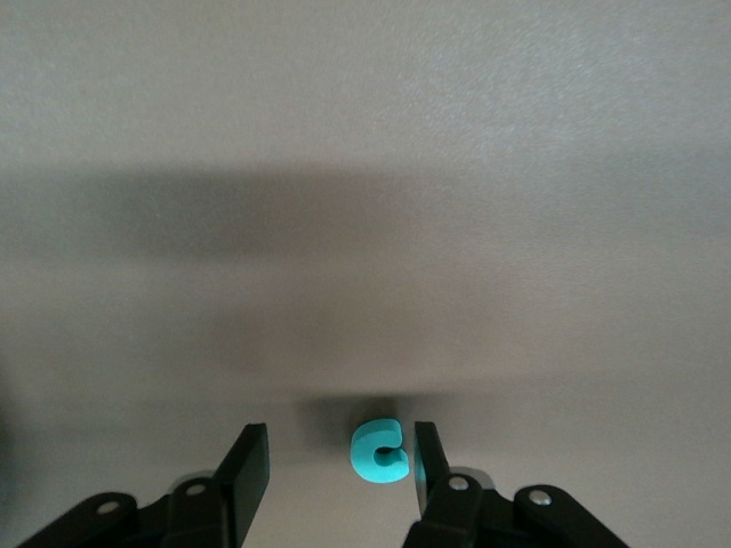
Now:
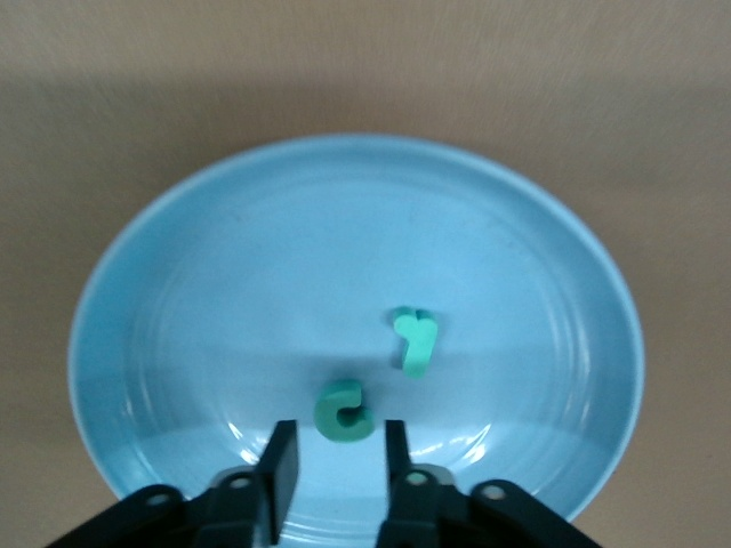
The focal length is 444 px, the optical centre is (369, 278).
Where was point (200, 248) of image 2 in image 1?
out of view
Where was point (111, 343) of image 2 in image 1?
out of view
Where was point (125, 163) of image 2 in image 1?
out of view
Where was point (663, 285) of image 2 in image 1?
out of view
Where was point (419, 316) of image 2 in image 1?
out of view
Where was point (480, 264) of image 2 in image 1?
out of view
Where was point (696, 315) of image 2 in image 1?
[26, 344]
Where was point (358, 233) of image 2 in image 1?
out of view
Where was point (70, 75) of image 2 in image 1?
out of view
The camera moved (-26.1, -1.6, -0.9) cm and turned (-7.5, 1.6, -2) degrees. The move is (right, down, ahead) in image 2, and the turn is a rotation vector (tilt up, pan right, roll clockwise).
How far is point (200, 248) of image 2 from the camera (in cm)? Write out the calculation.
Match in image 1: out of view, so can't triangulate
Depth ≈ 14.5 cm
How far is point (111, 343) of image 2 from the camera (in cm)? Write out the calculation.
Match in image 1: out of view, so can't triangulate
Depth ≈ 14.7 cm
